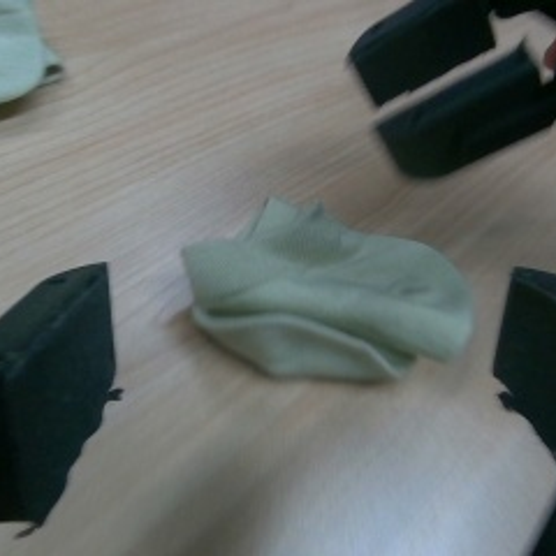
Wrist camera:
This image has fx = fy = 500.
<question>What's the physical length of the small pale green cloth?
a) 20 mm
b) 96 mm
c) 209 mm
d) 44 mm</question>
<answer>b) 96 mm</answer>
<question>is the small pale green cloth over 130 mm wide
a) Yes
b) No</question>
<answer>b) No</answer>
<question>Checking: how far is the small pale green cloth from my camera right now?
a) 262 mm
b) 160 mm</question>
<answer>b) 160 mm</answer>
